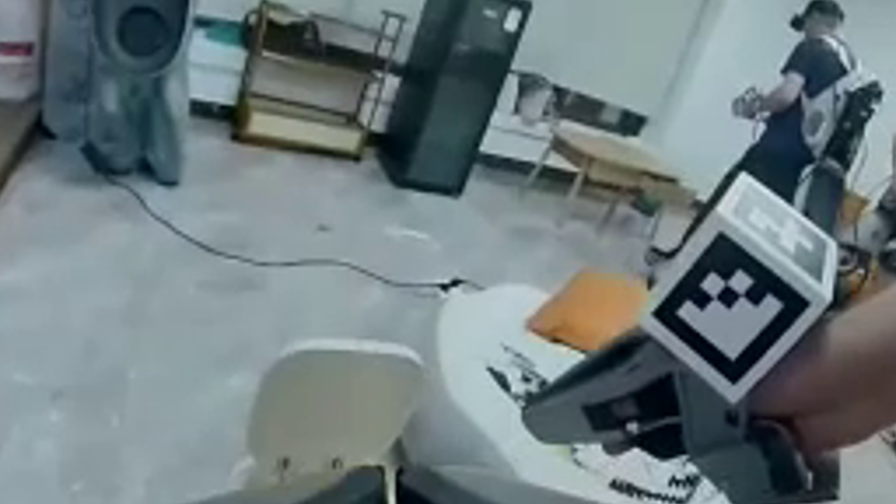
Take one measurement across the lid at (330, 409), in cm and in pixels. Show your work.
Physical size ≈ 19.4 cm
Edges: (251, 415), (419, 404)
Apparent size = √((419 - 251)² + (415 - 404)²) = 168 px
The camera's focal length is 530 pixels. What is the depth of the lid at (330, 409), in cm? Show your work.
Depth = focal length × physical size / apparent size = 530 × 19.4 / 168 = 61.2 cm
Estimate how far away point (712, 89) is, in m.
3.83
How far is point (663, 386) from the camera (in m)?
0.25
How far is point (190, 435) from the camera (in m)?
1.06
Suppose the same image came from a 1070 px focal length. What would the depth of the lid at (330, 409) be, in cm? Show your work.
Depth = focal length × physical size / apparent size = 1070 × 19.4 / 168 = 123.6 cm
